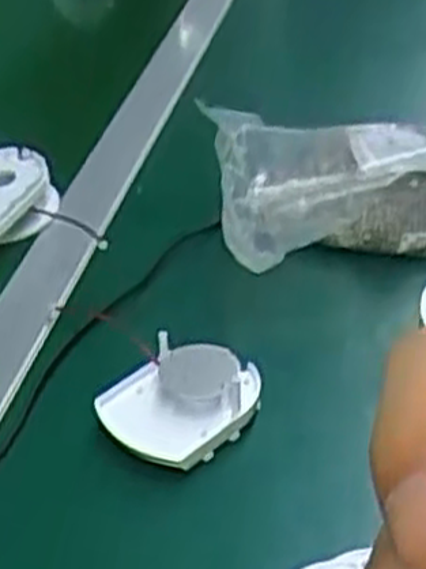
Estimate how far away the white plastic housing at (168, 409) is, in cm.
50.5
